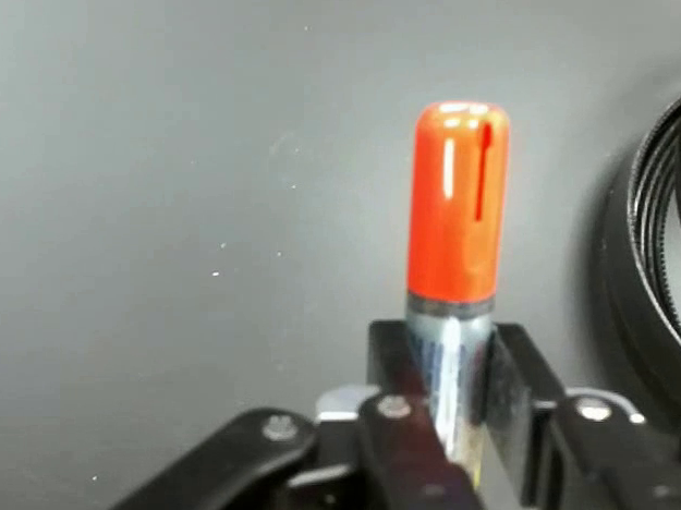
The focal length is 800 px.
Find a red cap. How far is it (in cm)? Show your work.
Pixel: (461, 129)
Edges: (449, 301), (465, 102)
Apparent span = sqrt((465 - 449)**2 + (301 - 102)**2) = 200 px
Actual span ~ 3.8 cm
Distance from the camera = focal length * actual span / apparent span = 800 * 3.8 / 200 = 15.2 cm
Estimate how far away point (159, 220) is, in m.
0.344
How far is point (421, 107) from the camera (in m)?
0.371
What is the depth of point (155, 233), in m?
0.342
